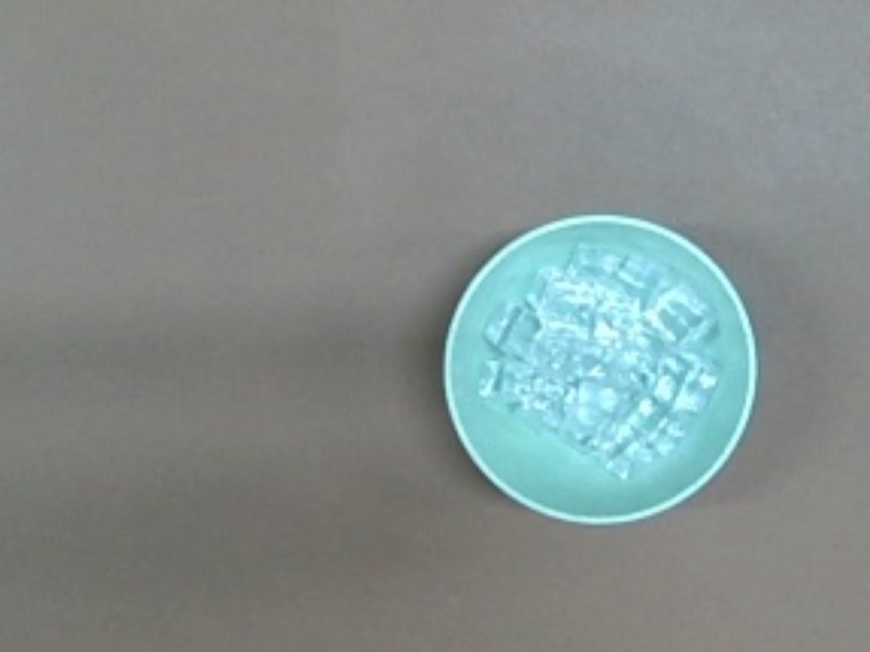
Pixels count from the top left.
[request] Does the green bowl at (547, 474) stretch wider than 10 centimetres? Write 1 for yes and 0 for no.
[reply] 1
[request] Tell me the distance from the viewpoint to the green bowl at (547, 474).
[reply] Approximately 53.7 centimetres
